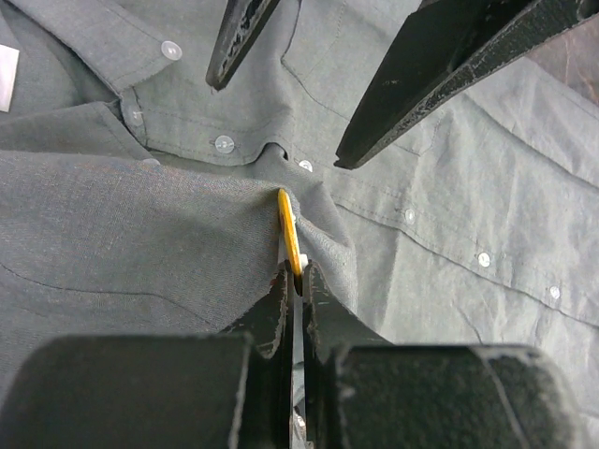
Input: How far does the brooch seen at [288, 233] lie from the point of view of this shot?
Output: 129 millimeters.
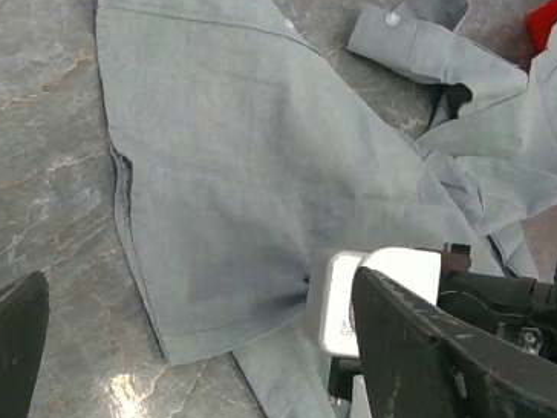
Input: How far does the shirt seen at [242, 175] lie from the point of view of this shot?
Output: 425 millimeters.
